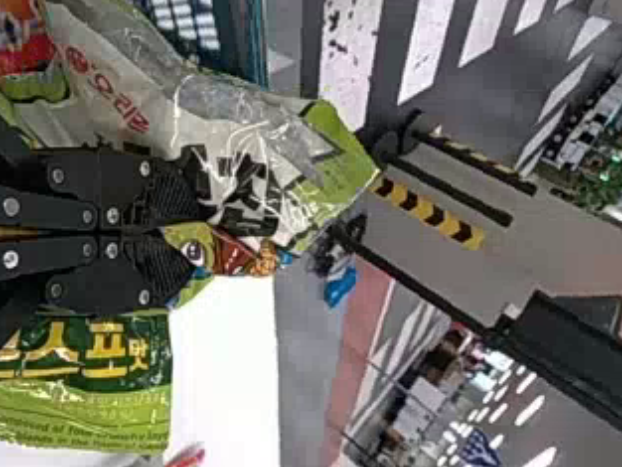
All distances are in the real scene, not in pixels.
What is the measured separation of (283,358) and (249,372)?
240.6 cm

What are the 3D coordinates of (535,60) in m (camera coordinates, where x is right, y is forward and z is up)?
(2.352, 4.364, 1.813)

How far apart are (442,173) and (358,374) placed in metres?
3.779

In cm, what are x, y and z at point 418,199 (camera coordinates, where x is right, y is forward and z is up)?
(66.4, 262.7, 20.8)

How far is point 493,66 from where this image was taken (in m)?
3.471

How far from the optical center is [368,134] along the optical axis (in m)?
2.456

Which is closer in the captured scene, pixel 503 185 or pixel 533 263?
pixel 533 263

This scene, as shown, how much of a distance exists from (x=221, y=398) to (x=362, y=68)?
5.411ft

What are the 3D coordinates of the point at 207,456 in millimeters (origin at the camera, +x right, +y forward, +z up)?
(-280, 1186, -609)

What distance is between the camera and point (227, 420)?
1106 mm

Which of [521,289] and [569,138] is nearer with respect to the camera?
[521,289]

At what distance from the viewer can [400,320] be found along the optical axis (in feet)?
20.343

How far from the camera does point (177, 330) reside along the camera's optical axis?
0.701m

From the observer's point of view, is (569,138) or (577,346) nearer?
(577,346)

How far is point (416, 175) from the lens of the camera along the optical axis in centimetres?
250.7

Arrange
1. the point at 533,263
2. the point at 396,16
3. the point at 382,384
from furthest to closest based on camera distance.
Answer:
the point at 382,384 → the point at 533,263 → the point at 396,16

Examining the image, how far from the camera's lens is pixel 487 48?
3149mm

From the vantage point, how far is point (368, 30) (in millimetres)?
1926

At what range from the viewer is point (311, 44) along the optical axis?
5.581ft

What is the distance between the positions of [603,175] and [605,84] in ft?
10.876

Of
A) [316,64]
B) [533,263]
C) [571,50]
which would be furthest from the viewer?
[571,50]

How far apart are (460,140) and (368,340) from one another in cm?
268.9

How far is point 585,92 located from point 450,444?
8247mm
